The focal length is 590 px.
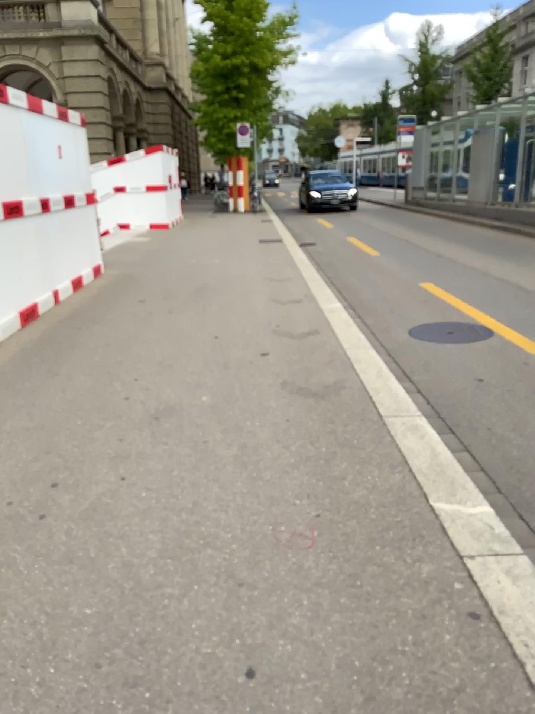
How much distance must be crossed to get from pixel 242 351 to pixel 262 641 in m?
2.99

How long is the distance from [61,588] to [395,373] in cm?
285

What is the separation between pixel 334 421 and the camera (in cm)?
340

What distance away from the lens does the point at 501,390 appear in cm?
401

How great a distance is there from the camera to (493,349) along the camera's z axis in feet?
15.9

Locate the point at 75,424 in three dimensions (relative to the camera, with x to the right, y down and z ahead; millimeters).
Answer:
(-1091, 389, 3322)

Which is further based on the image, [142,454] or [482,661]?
[142,454]

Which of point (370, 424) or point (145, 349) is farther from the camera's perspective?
point (145, 349)

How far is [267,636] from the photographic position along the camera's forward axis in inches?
71.3

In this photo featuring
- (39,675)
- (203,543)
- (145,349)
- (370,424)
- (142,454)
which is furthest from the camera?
(145,349)

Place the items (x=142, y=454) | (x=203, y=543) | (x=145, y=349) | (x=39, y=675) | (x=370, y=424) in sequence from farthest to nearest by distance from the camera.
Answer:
1. (x=145, y=349)
2. (x=370, y=424)
3. (x=142, y=454)
4. (x=203, y=543)
5. (x=39, y=675)

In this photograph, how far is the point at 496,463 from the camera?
306 centimetres

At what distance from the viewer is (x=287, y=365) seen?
4.34 meters

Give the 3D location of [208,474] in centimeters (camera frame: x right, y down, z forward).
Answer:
(-28, 56, 277)

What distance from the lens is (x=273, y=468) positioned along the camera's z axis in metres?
2.83

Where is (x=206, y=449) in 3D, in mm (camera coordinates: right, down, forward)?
(-320, 482, 3020)

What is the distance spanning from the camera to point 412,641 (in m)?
1.80

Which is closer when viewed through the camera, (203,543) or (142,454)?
(203,543)

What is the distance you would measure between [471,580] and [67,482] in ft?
5.77

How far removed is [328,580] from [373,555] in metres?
0.23

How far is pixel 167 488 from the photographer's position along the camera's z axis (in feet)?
8.68

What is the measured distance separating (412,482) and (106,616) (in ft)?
4.83

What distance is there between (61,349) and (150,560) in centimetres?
302
